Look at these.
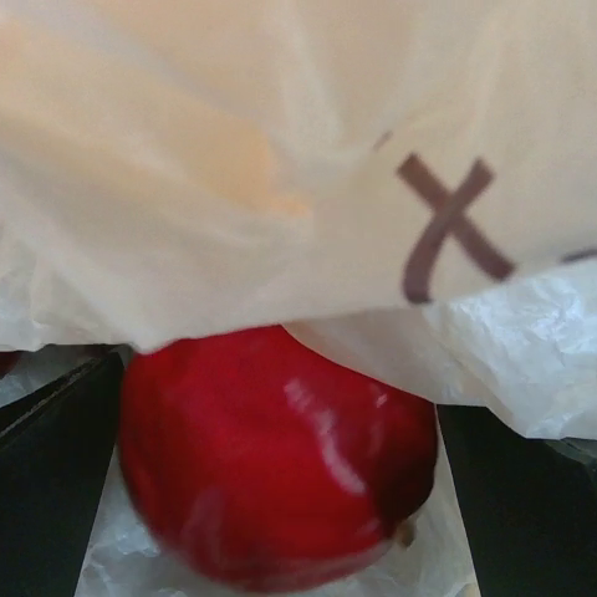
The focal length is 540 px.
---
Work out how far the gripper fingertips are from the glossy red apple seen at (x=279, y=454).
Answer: 47 mm.
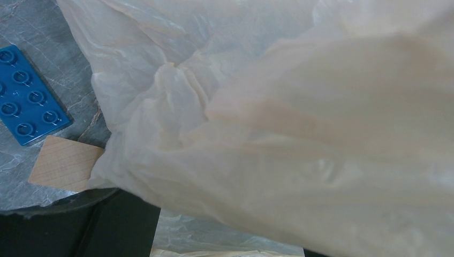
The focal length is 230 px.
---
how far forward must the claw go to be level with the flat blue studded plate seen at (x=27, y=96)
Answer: 36 mm.
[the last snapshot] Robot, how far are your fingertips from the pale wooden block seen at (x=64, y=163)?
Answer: 102 mm.
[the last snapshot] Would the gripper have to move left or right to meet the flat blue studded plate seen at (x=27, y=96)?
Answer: Left.
